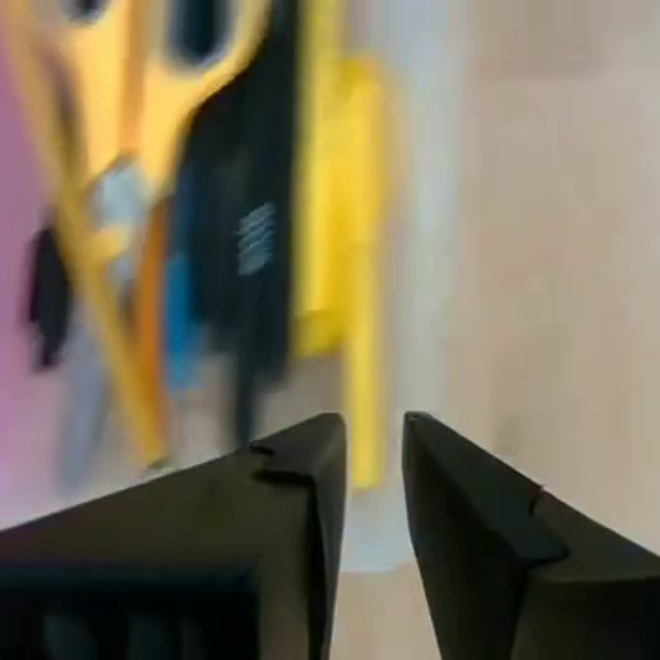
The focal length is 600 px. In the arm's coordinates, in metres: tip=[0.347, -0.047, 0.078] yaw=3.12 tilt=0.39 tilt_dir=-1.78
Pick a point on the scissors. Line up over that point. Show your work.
Scissors: at (140, 90)
Spot straight below the gripper: (311, 405)
Error right in the picture ≈ -0.052 m
Error up in the picture ≈ 0.096 m
Picture right, in the arm's axes = (cos(yaw), sin(yaw)) = (cos(3.12), sin(3.12)) = (-1.000, 0.022)
Picture up, in the arm's axes = (-sin(yaw), cos(yaw)) = (-0.022, -1.000)
Move = error right × picture right + error up × picture up = -0.052 × (-1.000, 0.022) + 0.096 × (-0.022, -1.000) = (0.050, -0.097) m
Target = tip + move = (0.347, -0.047) + (0.050, -0.097) = (0.397, -0.144) m
Distance to move = √(0.050² + (-0.097)²) = 0.109 m
Lined up before the move (within 0.02 m)? 0.109 ≥ 0.02, so no
